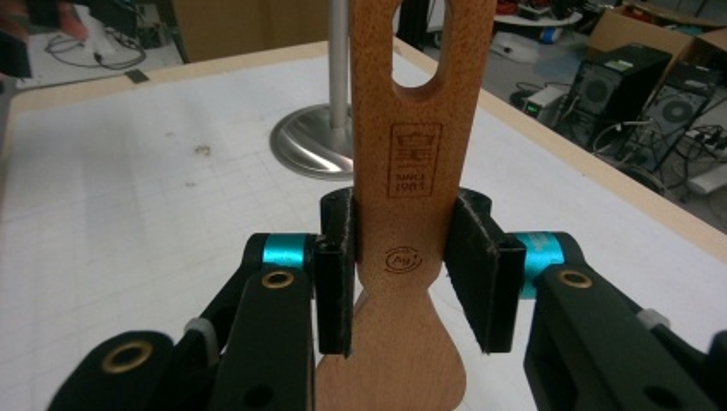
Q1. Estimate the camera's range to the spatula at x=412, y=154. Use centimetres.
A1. 8.5 centimetres

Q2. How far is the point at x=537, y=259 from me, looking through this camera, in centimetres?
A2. 8.0 centimetres

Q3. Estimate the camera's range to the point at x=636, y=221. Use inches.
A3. 12.5 inches

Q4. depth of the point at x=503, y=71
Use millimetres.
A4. 2144 millimetres

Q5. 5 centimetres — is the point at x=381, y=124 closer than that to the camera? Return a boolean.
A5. false

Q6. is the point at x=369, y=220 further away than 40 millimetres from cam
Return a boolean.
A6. true

